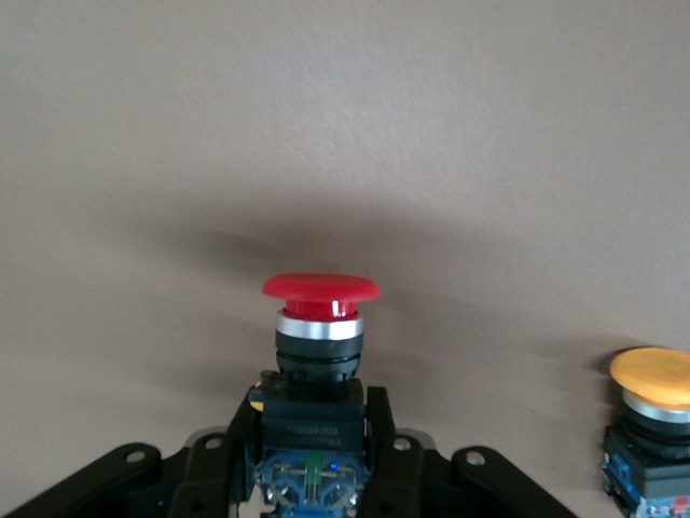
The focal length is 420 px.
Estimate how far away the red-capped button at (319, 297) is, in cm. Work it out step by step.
Actual size: about 3.5 cm
Endpoints: (275, 297), (376, 297)
Size in pixels = 376 - 275 = 101 px
Distance from the camera = focal length * actual size / size in pixels = 420 * 3.5 / 101 = 14.6 cm
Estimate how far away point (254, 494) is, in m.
0.212
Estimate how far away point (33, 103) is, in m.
0.175
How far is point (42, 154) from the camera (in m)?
0.179
